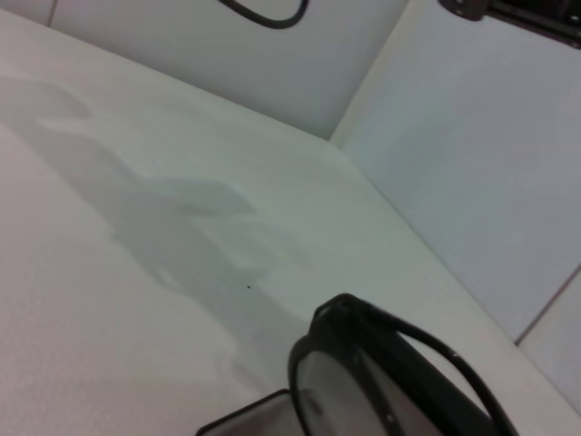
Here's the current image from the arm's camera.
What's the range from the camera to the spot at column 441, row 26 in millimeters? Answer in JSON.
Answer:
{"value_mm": 637}
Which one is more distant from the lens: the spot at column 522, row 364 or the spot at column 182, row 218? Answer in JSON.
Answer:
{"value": "spot at column 522, row 364"}
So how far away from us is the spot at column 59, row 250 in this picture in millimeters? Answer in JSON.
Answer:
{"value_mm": 287}
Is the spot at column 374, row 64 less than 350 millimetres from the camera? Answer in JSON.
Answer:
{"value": false}
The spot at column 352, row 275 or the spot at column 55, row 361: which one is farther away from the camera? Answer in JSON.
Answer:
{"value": "spot at column 352, row 275"}
